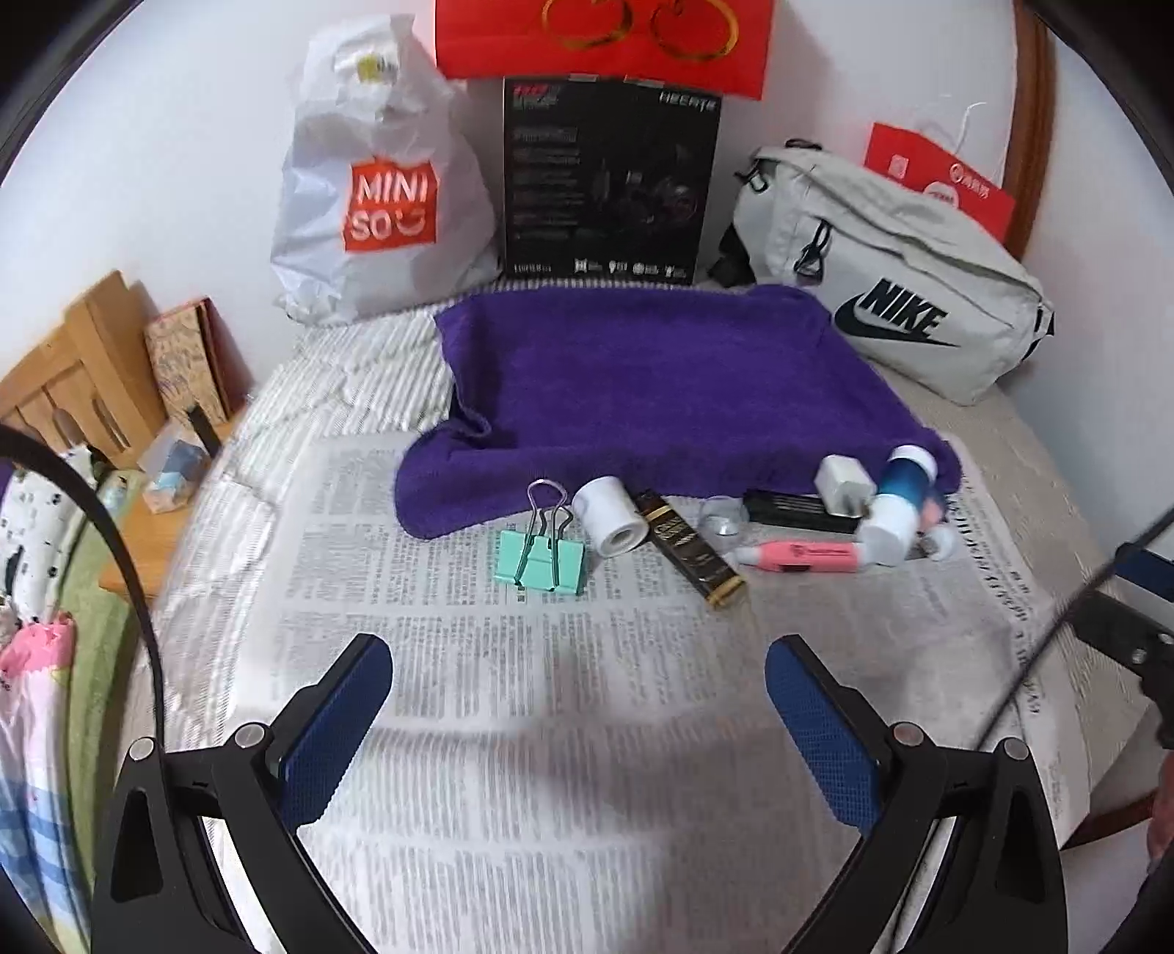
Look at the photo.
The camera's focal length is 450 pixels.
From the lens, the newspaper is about 6 in away.
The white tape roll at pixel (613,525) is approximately 1 in in width.
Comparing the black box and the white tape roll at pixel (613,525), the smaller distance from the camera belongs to the white tape roll.
